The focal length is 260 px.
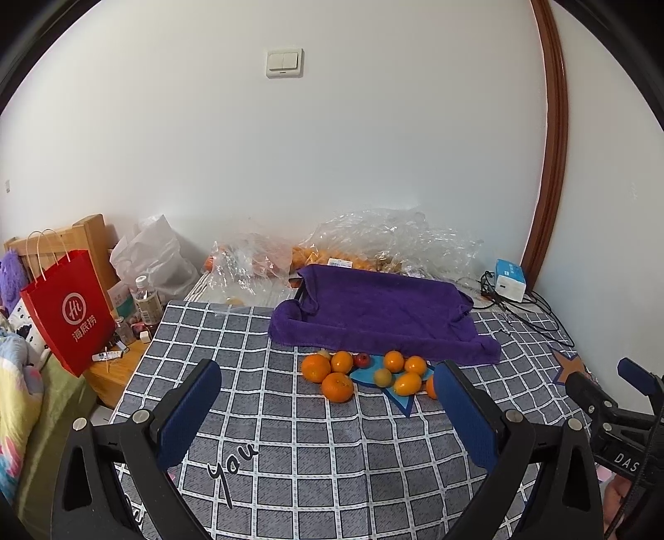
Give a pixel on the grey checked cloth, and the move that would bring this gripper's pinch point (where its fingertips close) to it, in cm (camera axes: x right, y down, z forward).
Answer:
(291, 436), offset (-4.2, 13.5, 12.5)

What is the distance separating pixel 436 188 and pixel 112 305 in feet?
3.189

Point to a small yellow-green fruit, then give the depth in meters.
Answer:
(383, 377), 0.327 meters

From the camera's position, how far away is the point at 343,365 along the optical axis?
340 millimetres

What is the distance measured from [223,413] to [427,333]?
35.3 centimetres

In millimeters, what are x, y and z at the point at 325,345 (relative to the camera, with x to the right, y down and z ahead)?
(-4, 88, 387)

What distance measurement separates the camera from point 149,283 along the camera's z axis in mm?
523

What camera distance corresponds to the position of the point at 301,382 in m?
0.333

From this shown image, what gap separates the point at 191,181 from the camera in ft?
1.915

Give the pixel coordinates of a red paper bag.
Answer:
(69,312)

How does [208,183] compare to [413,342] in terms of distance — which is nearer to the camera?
[413,342]

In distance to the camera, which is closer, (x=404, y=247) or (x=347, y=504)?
(x=347, y=504)

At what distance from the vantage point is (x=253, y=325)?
1.386 feet

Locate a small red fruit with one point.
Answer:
(362, 359)

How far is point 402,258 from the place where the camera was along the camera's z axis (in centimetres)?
59.1

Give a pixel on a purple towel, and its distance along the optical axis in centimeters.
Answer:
[382,312], 47.5 centimeters

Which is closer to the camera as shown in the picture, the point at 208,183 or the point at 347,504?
the point at 347,504

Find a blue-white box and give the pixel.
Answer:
(509, 281)

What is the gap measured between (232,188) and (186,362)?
461 millimetres

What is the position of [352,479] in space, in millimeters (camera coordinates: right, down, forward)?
(26, 203, 216)

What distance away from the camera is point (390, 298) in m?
0.517

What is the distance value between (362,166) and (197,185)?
44.2cm

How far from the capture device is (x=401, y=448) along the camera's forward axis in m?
0.249
